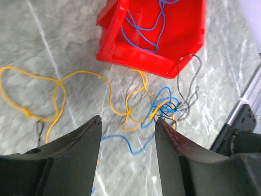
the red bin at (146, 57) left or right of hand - right
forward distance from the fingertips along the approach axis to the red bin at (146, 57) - 9.8 centimeters
